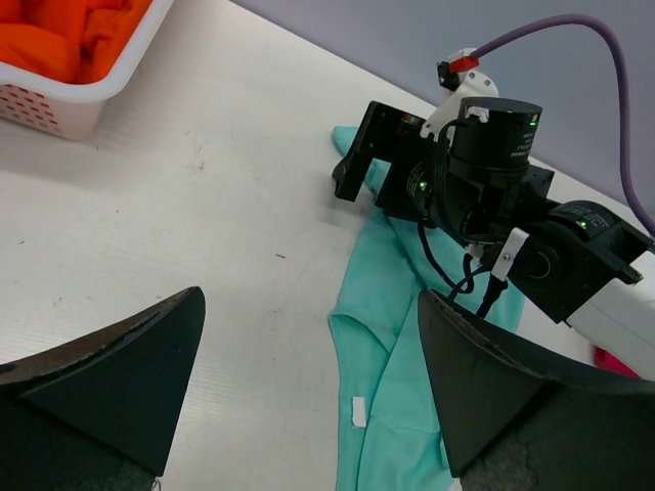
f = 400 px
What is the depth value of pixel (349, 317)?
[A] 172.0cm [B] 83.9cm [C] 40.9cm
[C]

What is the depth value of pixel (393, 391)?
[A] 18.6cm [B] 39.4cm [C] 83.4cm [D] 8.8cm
[B]

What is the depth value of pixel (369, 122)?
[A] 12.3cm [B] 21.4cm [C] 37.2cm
[C]

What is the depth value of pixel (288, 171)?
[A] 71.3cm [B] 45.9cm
[B]

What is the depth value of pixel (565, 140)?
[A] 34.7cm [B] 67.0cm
[B]

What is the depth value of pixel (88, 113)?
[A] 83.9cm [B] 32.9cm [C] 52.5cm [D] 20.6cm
[B]

